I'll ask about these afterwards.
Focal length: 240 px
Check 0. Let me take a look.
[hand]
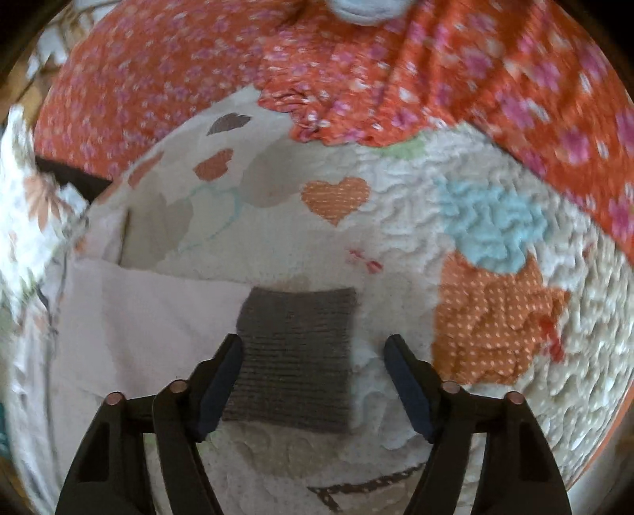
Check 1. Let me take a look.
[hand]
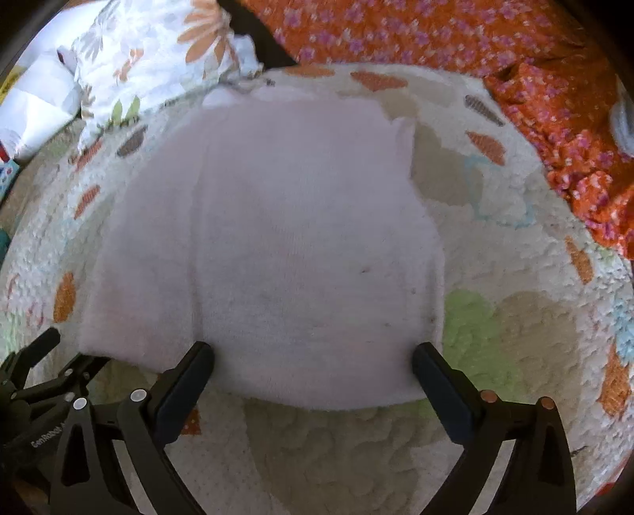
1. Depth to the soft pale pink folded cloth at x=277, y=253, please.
11.6 cm
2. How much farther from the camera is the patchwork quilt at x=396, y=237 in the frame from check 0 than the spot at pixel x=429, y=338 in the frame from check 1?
4.7 cm
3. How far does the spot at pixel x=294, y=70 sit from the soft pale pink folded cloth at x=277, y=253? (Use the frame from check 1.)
38.0 cm
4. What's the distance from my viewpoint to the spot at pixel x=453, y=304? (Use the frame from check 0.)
12.2 cm
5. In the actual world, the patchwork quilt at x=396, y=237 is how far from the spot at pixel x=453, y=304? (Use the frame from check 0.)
5.7 cm
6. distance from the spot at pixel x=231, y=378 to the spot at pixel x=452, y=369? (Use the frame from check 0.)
10.7 cm
